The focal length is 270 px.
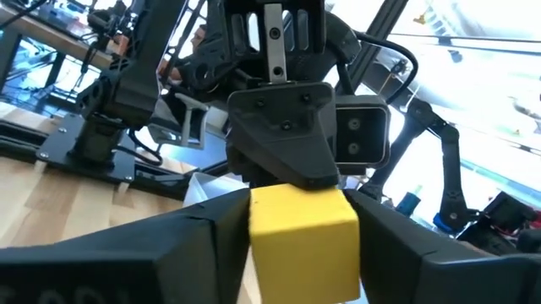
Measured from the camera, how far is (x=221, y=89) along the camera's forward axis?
270 millimetres

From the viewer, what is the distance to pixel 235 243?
7.0cm

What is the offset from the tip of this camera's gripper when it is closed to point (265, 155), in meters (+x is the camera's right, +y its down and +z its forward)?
(-0.013, -0.019, 0.012)

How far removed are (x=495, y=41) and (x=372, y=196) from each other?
148.07 inches

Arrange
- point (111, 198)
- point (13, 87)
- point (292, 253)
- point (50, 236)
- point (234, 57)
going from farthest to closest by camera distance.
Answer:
point (13, 87), point (111, 198), point (50, 236), point (234, 57), point (292, 253)

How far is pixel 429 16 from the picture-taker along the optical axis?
3543 millimetres

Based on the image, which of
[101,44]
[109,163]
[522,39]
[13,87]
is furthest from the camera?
[522,39]

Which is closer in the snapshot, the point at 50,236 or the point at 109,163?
the point at 50,236

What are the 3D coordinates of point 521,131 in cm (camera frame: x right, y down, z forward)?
(360.8, -34.3, 393.2)

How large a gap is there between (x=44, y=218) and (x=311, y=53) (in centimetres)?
34.0

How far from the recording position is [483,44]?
335.2 centimetres

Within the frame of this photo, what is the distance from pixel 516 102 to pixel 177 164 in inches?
187.53

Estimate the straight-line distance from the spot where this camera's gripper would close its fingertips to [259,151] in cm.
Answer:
3.1

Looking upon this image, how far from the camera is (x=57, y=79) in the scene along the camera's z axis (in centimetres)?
227.1

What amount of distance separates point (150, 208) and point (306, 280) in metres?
0.405

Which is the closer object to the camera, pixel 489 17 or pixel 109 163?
pixel 109 163

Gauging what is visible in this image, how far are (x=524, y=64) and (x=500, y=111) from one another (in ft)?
2.988

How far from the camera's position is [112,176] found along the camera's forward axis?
41.0cm

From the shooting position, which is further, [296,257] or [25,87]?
[25,87]

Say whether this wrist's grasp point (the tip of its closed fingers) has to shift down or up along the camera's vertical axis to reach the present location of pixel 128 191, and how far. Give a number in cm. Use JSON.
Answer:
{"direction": "down", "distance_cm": 3.9}

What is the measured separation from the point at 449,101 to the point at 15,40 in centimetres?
518.8

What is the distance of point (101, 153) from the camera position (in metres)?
0.417

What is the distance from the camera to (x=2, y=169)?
340 mm

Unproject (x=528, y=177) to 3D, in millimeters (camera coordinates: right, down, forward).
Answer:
(3454, 309, 3667)

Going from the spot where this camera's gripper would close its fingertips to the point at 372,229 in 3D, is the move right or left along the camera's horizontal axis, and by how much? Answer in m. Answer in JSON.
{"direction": "right", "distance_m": 0.018}

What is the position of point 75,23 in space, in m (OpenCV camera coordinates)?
(-1.129, -0.753, 1.547)

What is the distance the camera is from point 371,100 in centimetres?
19.3
